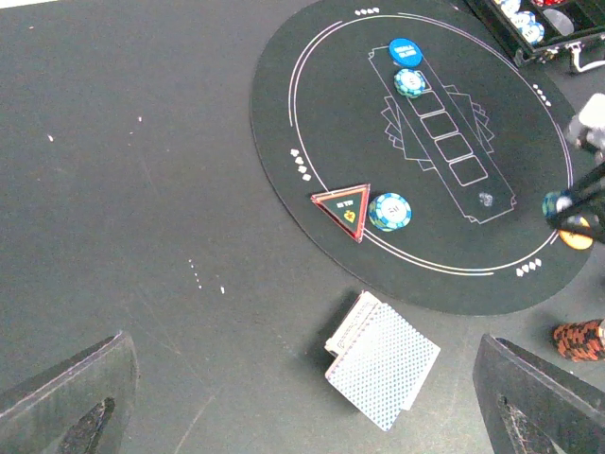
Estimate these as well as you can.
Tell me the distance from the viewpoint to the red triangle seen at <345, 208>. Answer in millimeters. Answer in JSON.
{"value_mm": 398}

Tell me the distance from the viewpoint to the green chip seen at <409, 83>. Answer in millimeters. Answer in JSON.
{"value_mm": 480}

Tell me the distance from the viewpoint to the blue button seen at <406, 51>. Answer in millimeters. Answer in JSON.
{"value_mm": 511}

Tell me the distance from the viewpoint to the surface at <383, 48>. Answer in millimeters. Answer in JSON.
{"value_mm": 509}

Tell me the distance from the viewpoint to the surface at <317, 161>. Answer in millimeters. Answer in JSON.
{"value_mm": 417}

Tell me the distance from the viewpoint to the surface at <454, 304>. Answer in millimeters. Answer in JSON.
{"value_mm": 388}

